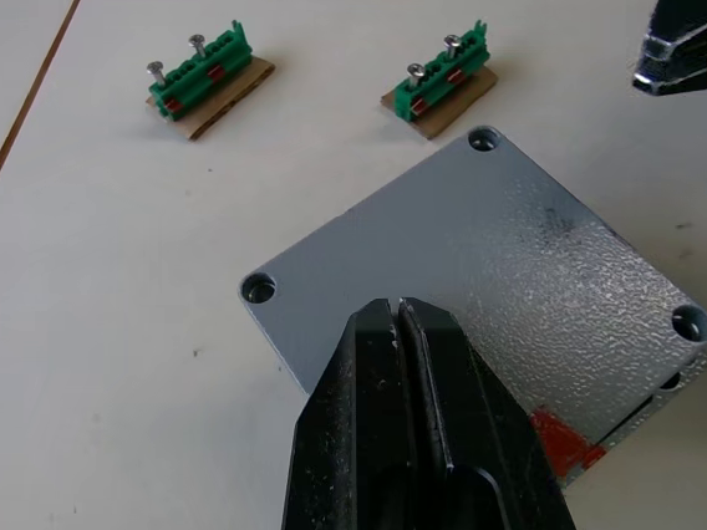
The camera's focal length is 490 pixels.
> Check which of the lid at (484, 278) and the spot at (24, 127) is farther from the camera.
spot at (24, 127)
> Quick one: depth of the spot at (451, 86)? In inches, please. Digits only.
7.6
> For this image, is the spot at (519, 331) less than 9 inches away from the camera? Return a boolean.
true
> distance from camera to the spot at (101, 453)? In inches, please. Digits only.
5.6
